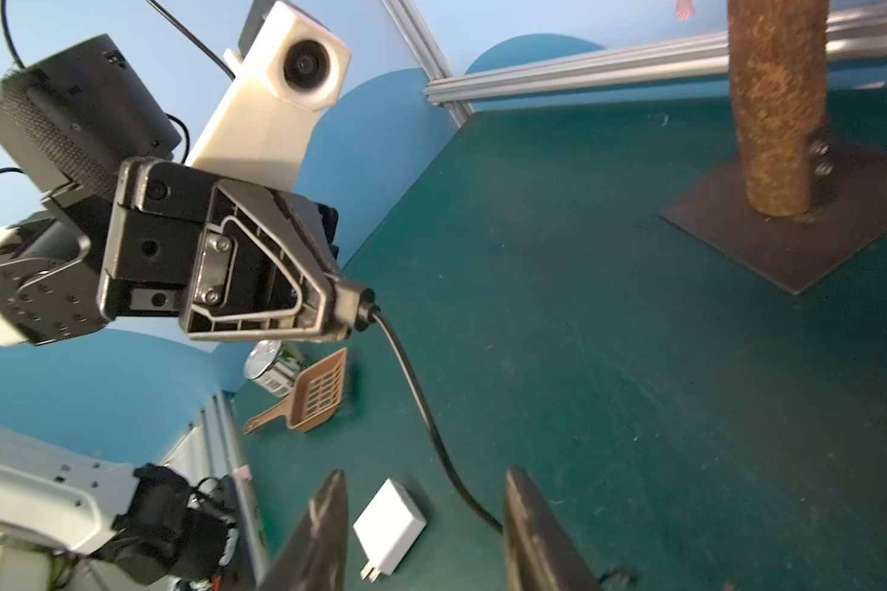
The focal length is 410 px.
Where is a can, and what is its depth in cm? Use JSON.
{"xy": [274, 364], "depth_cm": 60.6}
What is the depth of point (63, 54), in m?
0.196
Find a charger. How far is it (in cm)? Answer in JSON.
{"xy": [390, 522], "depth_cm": 36.8}
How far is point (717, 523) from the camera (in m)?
0.263
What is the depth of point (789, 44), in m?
0.268
